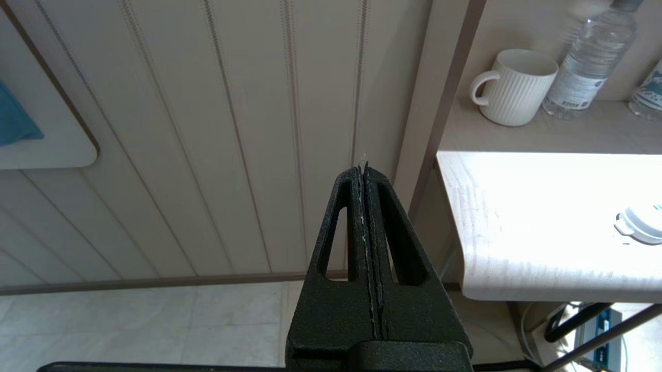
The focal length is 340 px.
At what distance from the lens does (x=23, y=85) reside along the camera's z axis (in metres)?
0.630

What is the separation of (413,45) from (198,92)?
1.357ft

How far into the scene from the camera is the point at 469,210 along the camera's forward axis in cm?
43.5

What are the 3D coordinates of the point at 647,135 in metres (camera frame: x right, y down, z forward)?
(0.503, -0.089, 0.531)

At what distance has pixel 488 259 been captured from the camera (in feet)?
1.328

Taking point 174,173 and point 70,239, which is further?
point 70,239

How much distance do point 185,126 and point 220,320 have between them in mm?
700

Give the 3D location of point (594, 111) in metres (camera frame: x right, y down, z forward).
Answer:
(0.454, -0.136, 0.576)

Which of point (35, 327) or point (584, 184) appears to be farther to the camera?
point (35, 327)

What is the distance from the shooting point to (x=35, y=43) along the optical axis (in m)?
0.574

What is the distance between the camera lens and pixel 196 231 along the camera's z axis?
1019mm

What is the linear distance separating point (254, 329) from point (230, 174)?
56.4 centimetres

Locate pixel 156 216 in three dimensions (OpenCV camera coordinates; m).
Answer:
(-0.498, 0.074, 0.952)

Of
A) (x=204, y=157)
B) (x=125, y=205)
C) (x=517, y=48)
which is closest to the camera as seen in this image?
(x=517, y=48)

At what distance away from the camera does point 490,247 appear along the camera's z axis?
0.408 m

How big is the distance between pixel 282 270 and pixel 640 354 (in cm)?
117.1

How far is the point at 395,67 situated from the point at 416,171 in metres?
0.201

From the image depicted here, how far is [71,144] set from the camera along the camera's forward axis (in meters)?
0.740

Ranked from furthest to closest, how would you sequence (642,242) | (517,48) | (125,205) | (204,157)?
(125,205) > (204,157) > (517,48) > (642,242)

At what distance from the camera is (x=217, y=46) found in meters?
0.586

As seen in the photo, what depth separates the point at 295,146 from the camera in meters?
0.769

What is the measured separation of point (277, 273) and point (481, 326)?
0.711 meters

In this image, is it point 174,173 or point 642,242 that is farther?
point 174,173
